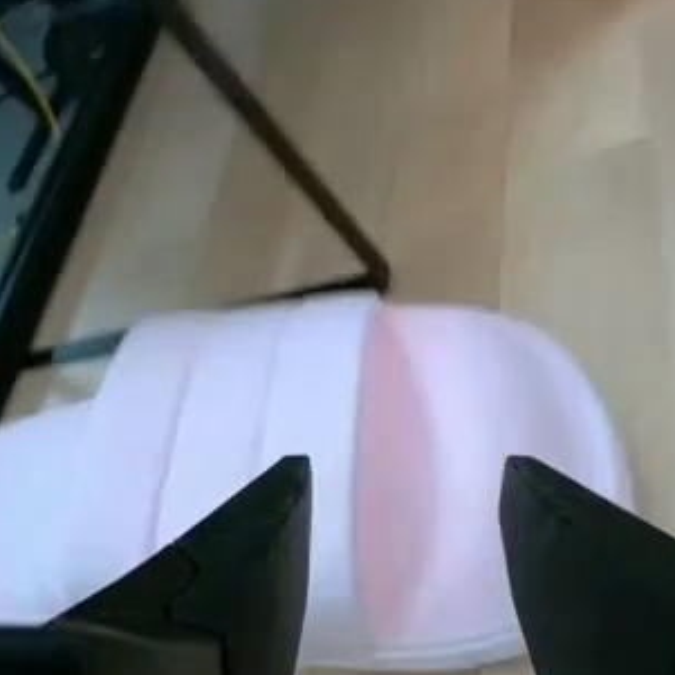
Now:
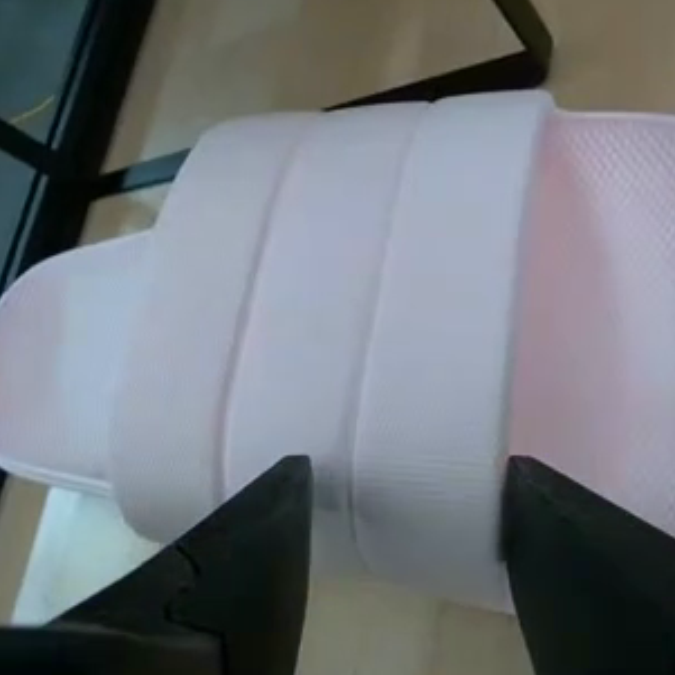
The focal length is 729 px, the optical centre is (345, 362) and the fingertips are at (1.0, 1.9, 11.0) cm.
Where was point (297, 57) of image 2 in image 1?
[207, 261]
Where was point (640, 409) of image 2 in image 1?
[450, 510]
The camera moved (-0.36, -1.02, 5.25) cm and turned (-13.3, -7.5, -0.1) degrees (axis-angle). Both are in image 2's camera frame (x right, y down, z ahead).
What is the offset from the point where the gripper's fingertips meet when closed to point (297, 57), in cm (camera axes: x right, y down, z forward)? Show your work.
In image 1: (207, 261)
Lens distortion: small, but the shift is too small to rely on once the turn is undone
Estimated depth ≈ 24.7 cm
Right of the camera = (x - centre x) · depth / focal length = (297 - 345) · 24.7 / 729 = -1.6 cm
Down from the camera = (y - centre y) · depth / focal length = (57 - 362) · 24.7 / 729 = -10.3 cm
From the fingertips = (right, down, depth) - fingertips = (-1.6, -10.3, 24.7) - (1.0, 1.9, 11.0) = (-2.6, -12.2, 13.7) cm
Would the fingertips close on that exact spot? no
